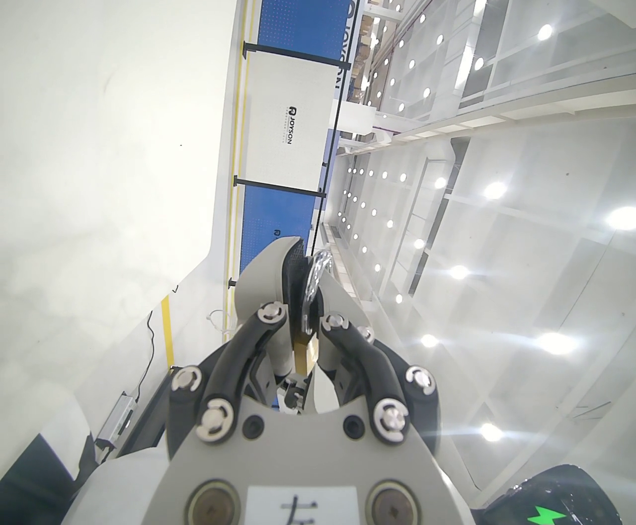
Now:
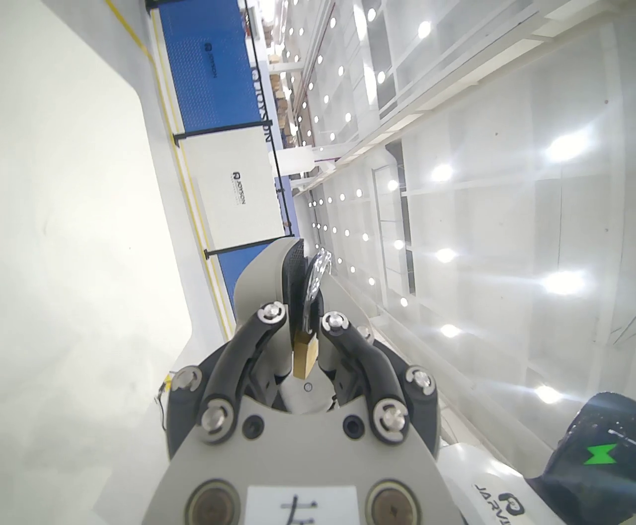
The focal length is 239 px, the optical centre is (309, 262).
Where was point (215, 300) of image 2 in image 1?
[228, 228]
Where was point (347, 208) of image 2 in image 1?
[384, 188]
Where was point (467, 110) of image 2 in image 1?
[550, 137]
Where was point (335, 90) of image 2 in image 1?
[424, 58]
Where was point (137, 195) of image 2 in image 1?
[205, 91]
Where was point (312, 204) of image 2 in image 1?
[352, 170]
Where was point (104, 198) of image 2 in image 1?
[175, 81]
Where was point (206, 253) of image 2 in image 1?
[236, 180]
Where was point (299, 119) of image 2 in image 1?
[374, 75]
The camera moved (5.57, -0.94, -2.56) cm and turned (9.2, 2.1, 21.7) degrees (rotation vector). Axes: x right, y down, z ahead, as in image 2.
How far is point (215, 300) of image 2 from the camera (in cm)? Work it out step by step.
In image 1: (228, 228)
Lens distortion: small
Without the rotation = (228, 228) rotated by (-9.2, -2.1, -21.7) degrees = (219, 300)
Parallax in x = 219 - 215 = 4 px, too small to triangulate
Depth: about 302.1 cm
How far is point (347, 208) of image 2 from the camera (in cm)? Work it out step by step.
In image 1: (384, 188)
Lens distortion: small
Without the rotation = (384, 188) rotated by (-9.2, -2.1, -21.7) degrees = (348, 209)
Parallax in x = 348 - 347 = 1 px, too small to triangulate
Depth: about 996.9 cm
